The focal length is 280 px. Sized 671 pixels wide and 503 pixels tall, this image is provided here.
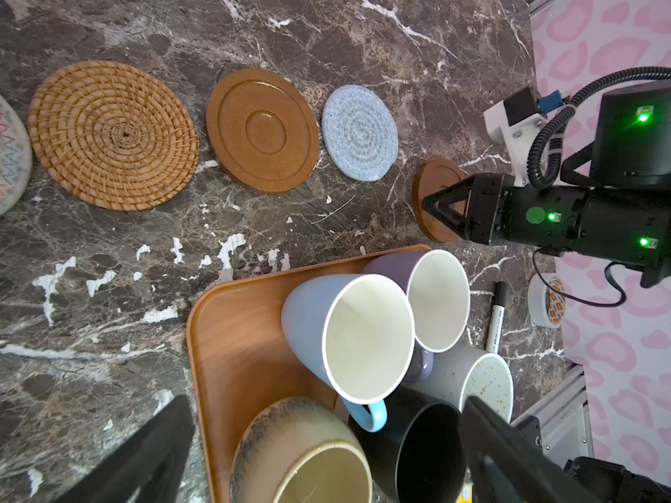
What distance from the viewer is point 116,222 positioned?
0.687 ft

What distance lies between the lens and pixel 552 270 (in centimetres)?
57.5

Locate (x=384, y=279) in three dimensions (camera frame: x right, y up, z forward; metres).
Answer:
(0.035, -0.019, 0.207)

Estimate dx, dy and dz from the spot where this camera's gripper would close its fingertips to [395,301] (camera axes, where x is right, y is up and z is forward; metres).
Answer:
(0.051, 0.015, 0.127)

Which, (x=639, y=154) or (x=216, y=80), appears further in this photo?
(x=216, y=80)

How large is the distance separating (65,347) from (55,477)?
0.271 feet

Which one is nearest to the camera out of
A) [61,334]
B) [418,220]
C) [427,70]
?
[61,334]

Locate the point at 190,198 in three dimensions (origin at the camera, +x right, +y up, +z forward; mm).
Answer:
(-125, 43, 237)

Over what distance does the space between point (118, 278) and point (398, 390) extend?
249 mm

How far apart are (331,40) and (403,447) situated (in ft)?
1.363

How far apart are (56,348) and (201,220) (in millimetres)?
129

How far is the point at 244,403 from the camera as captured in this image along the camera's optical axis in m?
0.251

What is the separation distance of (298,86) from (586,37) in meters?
0.628

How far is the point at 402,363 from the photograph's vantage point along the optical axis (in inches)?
8.54

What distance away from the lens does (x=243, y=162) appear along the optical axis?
0.253 meters

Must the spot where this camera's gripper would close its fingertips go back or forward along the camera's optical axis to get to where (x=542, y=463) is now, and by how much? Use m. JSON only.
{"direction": "back", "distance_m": 0.026}

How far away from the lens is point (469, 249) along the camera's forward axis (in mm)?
438

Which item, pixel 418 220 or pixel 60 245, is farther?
pixel 418 220

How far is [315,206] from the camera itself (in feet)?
0.987

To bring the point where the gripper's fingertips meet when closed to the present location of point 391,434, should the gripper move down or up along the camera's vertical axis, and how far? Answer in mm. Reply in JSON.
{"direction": "down", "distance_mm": 81}

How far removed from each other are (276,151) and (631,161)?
0.274 metres

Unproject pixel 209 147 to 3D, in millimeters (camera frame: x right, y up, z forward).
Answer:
(-112, 86, 245)

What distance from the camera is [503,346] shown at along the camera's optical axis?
47.5 centimetres

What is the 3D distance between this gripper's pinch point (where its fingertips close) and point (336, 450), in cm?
14.6

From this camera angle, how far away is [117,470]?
0.062 metres

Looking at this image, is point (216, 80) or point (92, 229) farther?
point (216, 80)

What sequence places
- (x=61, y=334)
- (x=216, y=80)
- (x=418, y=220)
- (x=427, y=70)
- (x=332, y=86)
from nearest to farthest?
(x=61, y=334) → (x=216, y=80) → (x=332, y=86) → (x=418, y=220) → (x=427, y=70)
